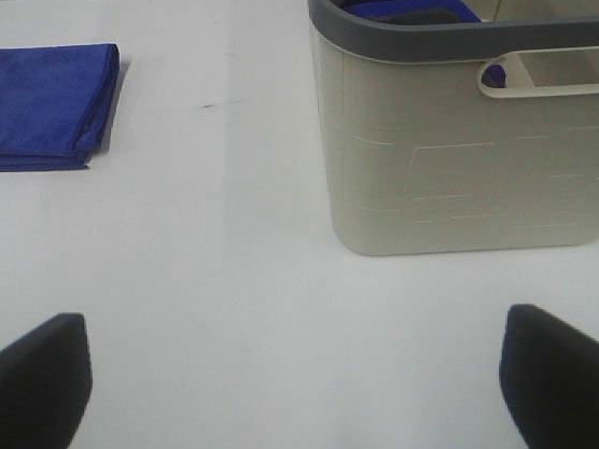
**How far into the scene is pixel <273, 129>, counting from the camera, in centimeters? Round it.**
52

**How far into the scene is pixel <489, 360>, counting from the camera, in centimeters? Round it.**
37

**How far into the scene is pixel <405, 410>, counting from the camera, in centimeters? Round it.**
36

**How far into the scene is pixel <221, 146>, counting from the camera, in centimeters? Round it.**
51

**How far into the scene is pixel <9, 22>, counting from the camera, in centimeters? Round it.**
65

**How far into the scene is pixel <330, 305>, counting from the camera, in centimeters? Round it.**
40

